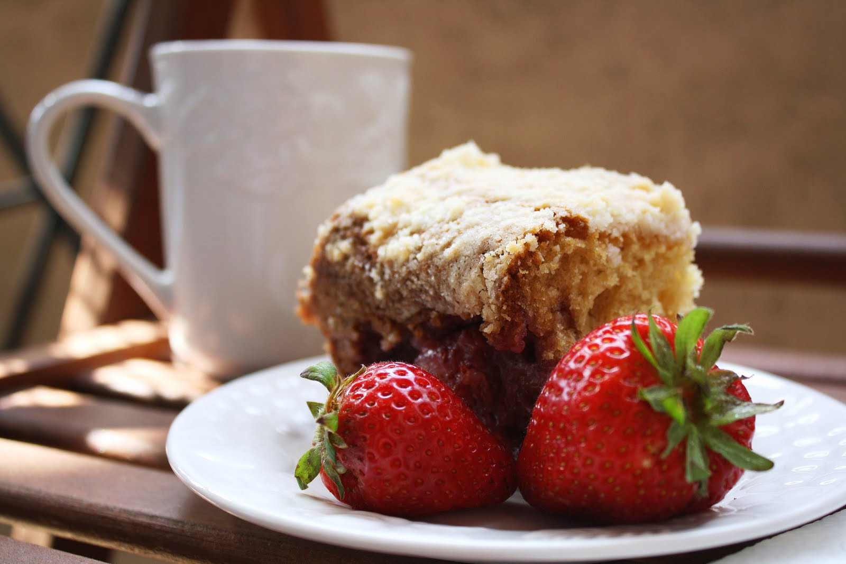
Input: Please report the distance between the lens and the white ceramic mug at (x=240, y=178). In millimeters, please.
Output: Around 376 millimeters
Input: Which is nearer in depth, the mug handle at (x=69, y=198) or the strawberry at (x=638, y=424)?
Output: The strawberry
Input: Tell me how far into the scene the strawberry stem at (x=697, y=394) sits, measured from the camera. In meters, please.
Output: Around 0.241 meters
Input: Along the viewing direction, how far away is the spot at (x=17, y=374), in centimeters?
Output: Around 36.6 centimeters
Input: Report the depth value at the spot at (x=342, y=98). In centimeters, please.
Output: Around 37.8 centimeters
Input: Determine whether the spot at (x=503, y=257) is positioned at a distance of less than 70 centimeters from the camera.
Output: Yep
